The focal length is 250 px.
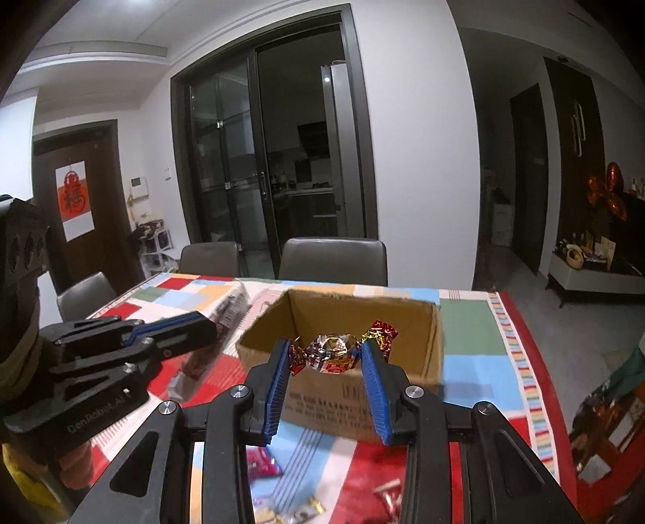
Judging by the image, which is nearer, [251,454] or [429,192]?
[251,454]

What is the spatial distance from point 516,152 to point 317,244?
3.260 metres

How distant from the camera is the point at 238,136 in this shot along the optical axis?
4.980 ft

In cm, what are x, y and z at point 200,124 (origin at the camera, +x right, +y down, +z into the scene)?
(-101.6, -124.0, 155.0)

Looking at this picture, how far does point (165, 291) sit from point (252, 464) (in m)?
0.823

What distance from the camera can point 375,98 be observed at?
1071mm

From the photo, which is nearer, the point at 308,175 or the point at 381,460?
the point at 381,460

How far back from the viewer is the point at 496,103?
2128 mm

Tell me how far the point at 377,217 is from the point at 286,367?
1.366 m

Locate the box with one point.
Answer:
[347,399]

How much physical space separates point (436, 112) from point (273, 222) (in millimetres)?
1281

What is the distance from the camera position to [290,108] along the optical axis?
119.97 inches

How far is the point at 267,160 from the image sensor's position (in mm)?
1555

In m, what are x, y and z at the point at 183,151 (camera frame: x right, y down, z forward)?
(-1.177, -1.039, 1.615)

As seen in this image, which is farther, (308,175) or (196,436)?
(308,175)

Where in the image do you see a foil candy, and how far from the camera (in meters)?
(335, 347), 0.118 meters

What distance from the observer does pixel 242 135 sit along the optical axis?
1.506 metres

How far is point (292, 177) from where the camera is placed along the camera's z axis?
384.7 cm

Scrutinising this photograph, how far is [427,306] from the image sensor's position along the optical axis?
31.9 cm
